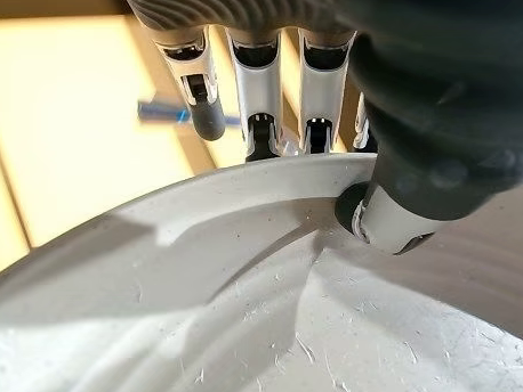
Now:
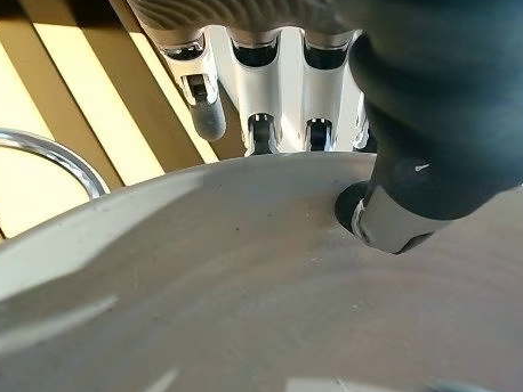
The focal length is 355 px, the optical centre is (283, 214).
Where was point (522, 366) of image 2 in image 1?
out of view
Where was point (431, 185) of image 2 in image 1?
on the gripper
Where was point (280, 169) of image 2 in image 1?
moved
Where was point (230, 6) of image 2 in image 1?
on the gripper
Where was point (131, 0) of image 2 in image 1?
on the gripper
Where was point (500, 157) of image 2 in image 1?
on the gripper
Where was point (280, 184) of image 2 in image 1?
moved
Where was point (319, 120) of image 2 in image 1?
on the gripper
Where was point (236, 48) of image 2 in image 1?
on the gripper
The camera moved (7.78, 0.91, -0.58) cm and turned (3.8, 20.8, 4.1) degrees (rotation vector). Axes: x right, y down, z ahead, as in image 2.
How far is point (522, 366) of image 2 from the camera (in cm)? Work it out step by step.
Match in image 1: out of view, so can't triangulate
Estimated depth ≈ 11.9 cm
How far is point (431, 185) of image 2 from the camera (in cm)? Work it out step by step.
Match in image 1: it moves with the camera, so can't triangulate
Estimated depth ≈ 7.1 cm
